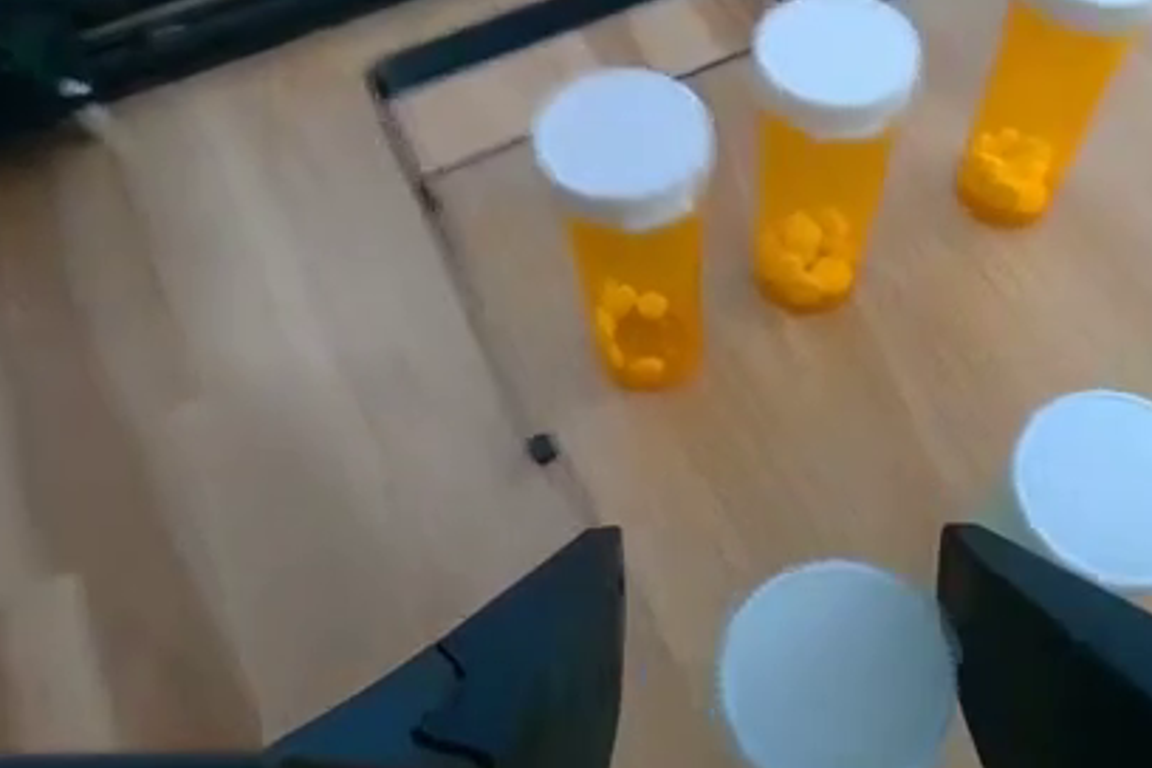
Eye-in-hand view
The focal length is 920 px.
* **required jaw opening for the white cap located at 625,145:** 27 mm
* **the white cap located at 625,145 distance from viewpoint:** 136 mm
